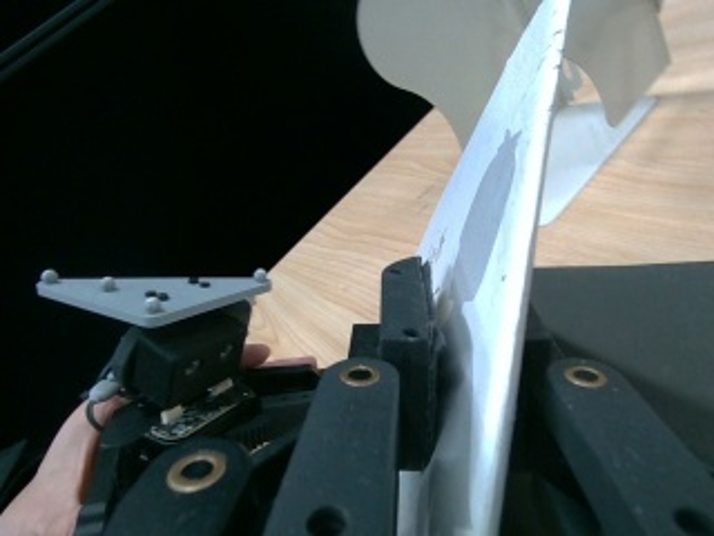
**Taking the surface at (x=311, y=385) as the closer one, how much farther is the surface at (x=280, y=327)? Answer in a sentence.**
The camera's distance to the surface at (x=280, y=327) is greater than its distance to the surface at (x=311, y=385) by 19.3 cm.

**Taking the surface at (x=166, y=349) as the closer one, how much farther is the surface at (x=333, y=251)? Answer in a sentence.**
The camera's distance to the surface at (x=333, y=251) is greater than its distance to the surface at (x=166, y=349) by 29.2 cm.

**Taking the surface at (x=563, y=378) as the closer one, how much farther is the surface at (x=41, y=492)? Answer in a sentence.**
The camera's distance to the surface at (x=41, y=492) is greater than its distance to the surface at (x=563, y=378) by 14.6 cm.

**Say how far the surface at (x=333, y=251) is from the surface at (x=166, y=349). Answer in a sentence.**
The distance from the surface at (x=333, y=251) to the surface at (x=166, y=349) is 30.1 cm.

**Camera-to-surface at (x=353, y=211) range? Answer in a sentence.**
Along the camera's viewing axis, the surface at (x=353, y=211) is 53.4 cm out.

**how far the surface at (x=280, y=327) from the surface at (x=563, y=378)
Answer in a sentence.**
A string stretched from the surface at (x=280, y=327) to the surface at (x=563, y=378) would measure 39.6 cm.

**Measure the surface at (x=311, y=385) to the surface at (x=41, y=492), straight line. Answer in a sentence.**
The distance separating the surface at (x=311, y=385) and the surface at (x=41, y=492) is roughly 12.1 cm.

